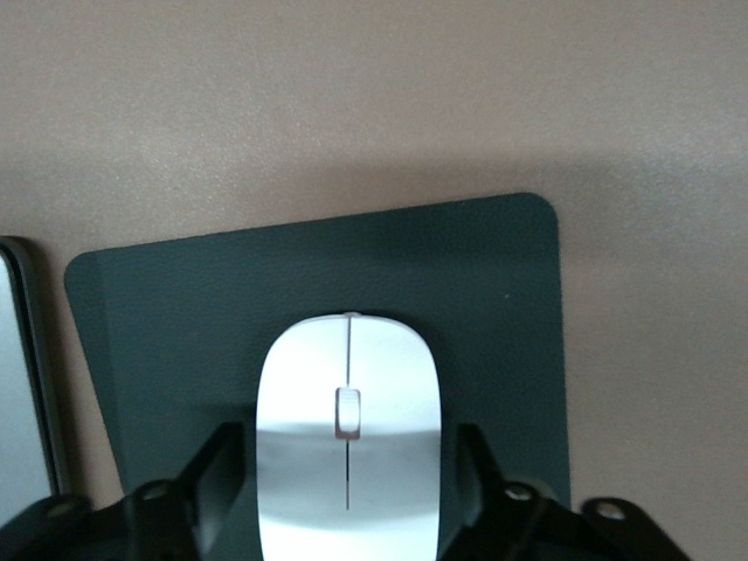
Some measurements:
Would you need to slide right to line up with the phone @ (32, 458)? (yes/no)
no
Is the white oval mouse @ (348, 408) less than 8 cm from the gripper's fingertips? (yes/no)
yes
